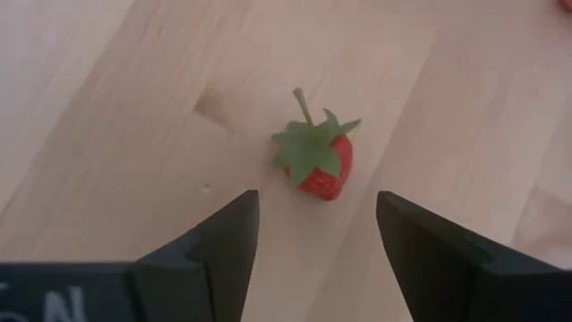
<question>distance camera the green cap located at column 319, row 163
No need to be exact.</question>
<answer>About 0.12 metres</answer>
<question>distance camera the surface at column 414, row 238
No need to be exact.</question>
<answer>About 0.08 metres</answer>
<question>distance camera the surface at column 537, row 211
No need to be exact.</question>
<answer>About 0.17 metres</answer>
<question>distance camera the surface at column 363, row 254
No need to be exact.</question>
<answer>About 0.15 metres</answer>
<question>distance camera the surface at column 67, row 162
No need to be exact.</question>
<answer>About 0.12 metres</answer>
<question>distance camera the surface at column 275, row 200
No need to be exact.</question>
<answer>About 0.14 metres</answer>
